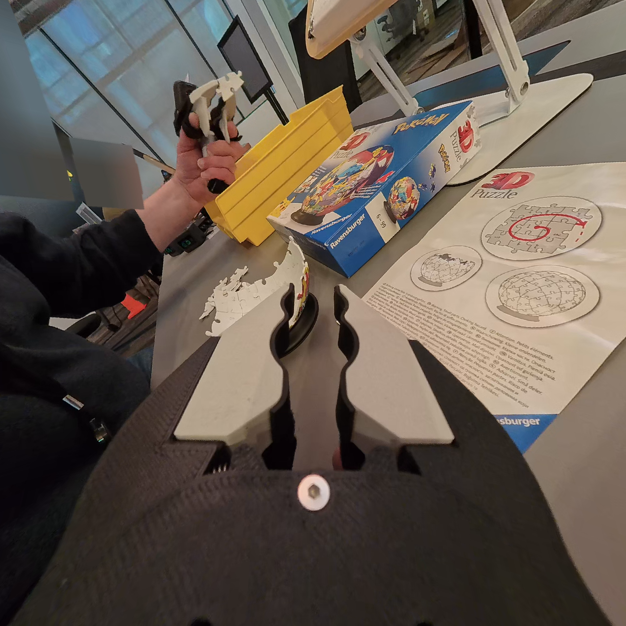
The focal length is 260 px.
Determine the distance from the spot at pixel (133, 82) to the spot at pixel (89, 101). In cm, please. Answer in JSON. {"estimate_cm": 62.7}
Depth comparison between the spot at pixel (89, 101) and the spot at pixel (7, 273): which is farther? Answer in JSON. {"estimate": "spot at pixel (89, 101)"}
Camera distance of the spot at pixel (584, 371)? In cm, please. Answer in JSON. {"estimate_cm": 12.2}
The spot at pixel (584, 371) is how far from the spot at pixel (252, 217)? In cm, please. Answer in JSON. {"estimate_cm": 44.2}
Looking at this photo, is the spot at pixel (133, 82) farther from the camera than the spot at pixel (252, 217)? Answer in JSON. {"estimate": true}
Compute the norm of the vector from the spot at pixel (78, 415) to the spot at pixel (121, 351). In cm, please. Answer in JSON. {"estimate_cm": 306.3}
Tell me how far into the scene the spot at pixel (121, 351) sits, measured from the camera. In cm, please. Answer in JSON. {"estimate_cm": 274.6}
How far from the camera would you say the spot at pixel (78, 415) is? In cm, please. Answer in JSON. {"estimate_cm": 26.3}
